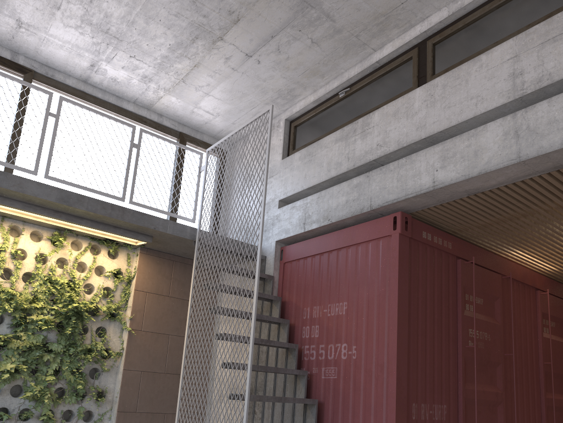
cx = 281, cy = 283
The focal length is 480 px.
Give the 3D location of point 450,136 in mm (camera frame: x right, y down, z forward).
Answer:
(1578, -1383, 4516)

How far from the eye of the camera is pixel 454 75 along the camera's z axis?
4.44m

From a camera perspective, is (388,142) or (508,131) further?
(388,142)

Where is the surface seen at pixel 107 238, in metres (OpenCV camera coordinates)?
(-2.12, -0.56, 5.88)

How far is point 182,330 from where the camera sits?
6504 millimetres

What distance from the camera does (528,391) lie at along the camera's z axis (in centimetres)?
599

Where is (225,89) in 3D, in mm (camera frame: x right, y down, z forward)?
(-729, -2514, 6235)

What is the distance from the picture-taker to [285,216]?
6.13 meters

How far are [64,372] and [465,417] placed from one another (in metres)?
4.54

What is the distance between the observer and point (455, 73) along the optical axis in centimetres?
443

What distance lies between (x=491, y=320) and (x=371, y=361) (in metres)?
1.83

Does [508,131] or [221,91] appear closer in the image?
[508,131]

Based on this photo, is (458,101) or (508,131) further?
(458,101)

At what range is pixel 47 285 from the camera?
5676mm

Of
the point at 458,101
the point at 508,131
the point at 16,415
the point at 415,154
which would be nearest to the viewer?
the point at 508,131

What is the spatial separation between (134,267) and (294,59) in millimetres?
3242

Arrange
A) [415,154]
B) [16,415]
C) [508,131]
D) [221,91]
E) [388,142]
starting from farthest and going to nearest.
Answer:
[221,91]
[16,415]
[388,142]
[415,154]
[508,131]

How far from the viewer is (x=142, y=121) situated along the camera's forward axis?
675 centimetres

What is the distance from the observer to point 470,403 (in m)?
5.13

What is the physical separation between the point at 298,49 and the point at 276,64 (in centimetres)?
37

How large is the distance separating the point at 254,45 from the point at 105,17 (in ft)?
5.27

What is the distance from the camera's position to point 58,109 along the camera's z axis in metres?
5.04

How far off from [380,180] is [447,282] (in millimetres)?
1329
